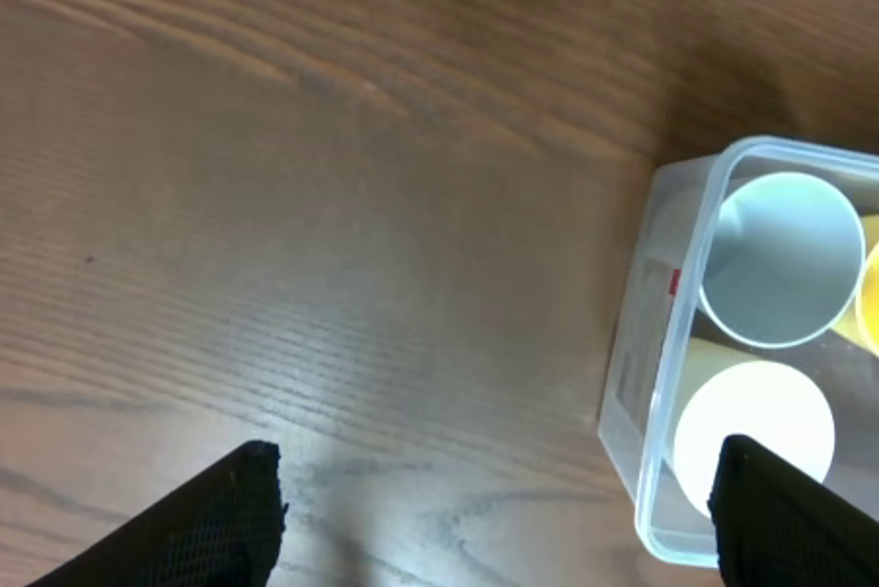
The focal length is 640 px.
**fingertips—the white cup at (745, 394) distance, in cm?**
21.6 centimetres

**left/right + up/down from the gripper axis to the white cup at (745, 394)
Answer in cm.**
right 11.4 centimetres and down 10.7 centimetres

